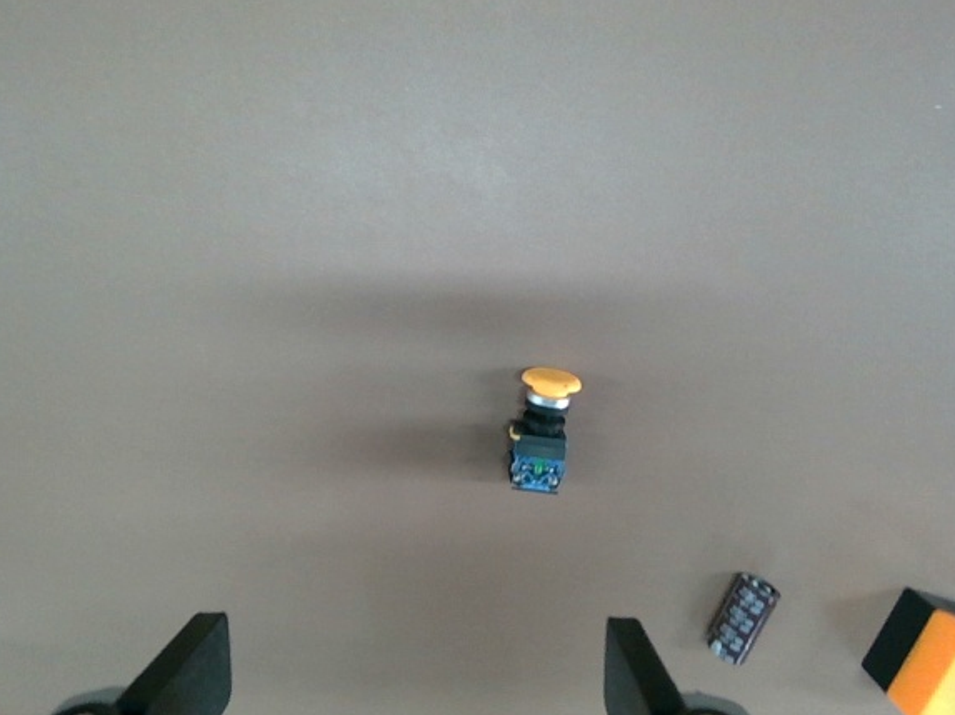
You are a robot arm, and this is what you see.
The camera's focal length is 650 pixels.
The straight-line distance between the button at pixel (545,435) and the orange cube at pixel (935,665) is 0.32 meters.
The estimated depth of the small black cylinder from the camera is 0.47 meters.
The camera's distance to the orange cube comes out to 0.45 meters.
The actual length of the small black cylinder is close to 0.07 meters.
